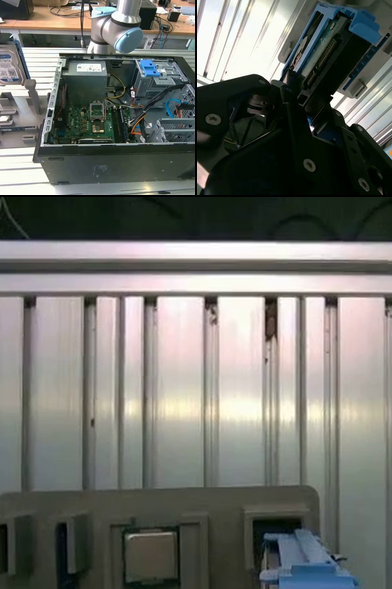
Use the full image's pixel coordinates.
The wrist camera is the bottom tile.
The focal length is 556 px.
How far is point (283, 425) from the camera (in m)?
0.366
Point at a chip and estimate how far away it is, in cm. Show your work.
Location: (149, 556)
Opposite edges: (151, 529), (151, 584)
Apparent size = 584 − 529 = 55 px
Actual size ≈ 3.4 cm
Distance = focal length × actual size ÷ apparent size = 556 × 3.4 ÷ 55 = 34.4 cm
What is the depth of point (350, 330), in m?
0.368
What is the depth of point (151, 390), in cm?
36.8
